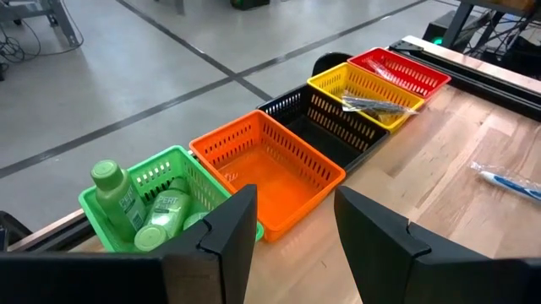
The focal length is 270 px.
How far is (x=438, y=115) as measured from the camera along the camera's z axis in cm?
49.5

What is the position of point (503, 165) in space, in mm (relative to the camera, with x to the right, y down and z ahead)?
(352, 16, 412)

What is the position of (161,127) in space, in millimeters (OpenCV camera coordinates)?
(-694, -167, 1706)

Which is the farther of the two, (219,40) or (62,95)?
(219,40)

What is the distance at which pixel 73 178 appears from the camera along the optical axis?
1.38m

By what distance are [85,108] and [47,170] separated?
54.8 cm

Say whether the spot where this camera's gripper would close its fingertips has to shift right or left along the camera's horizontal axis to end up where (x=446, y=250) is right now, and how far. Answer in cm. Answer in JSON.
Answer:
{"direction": "right", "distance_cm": 2.8}

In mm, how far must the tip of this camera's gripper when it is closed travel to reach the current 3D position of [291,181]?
253

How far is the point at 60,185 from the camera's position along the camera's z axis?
1.35m

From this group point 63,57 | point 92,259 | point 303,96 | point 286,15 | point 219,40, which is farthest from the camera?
point 286,15

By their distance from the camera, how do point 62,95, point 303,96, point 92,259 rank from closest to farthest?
point 92,259 → point 303,96 → point 62,95

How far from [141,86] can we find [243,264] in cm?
222.5

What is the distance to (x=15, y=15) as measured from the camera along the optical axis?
7.251 feet

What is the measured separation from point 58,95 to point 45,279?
237.8 cm

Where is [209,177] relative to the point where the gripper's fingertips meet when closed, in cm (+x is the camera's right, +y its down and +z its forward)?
(-7.6, 0.5, 17.6)

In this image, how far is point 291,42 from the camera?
9.016 feet

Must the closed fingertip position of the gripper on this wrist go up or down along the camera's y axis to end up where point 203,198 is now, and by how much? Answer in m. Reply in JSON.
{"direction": "down", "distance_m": 0.032}

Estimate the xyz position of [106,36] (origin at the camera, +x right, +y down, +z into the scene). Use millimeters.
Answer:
(-1564, -1117, 2567)

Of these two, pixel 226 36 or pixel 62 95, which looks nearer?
pixel 62 95

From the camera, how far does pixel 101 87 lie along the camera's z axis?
6.489 feet

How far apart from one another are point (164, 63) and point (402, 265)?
2526 mm

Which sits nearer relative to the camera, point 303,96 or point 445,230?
point 445,230

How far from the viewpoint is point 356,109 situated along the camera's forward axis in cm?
39.0

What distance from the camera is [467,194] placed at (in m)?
0.37

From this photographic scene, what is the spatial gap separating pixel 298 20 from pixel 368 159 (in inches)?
125.80

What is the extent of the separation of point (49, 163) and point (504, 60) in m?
2.59

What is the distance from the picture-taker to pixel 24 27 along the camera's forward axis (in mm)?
2413
